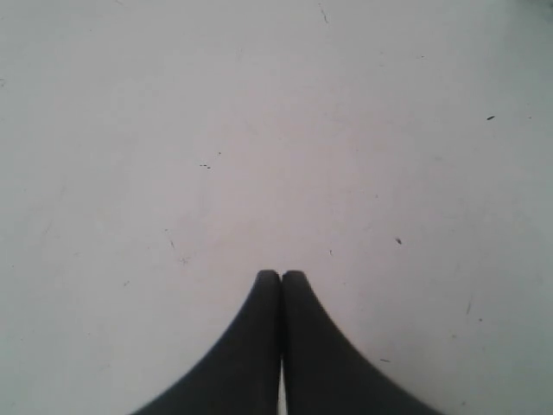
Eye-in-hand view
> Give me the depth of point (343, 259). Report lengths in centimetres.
About 24.3 centimetres.
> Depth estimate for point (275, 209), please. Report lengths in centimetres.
About 26.9 centimetres.
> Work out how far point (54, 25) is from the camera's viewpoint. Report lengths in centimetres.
About 46.3 centimetres.
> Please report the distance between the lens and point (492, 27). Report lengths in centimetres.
About 36.5 centimetres.
